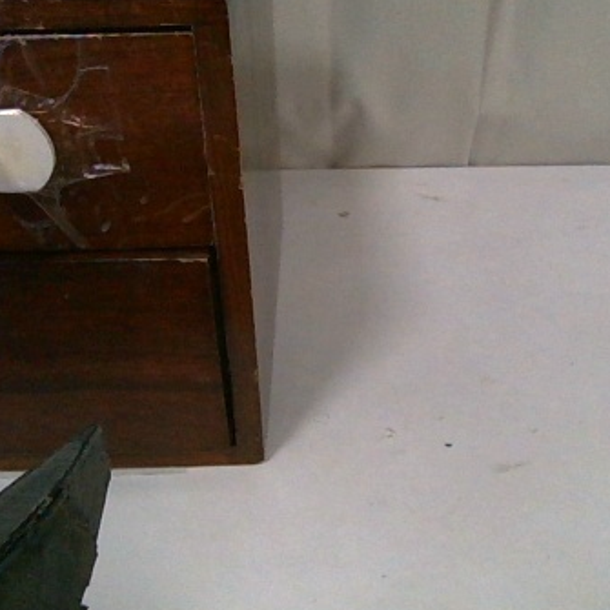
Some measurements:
<question>The drawer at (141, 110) sideways from the fingers: how far? Use cm. Roughly is fine.</question>
<answer>Left by 7 cm.</answer>
<question>If we only count the gripper's forward direction, how far is the drawer from the fingertips? Use cm. Roughly is fine.</question>
<answer>17 cm.</answer>
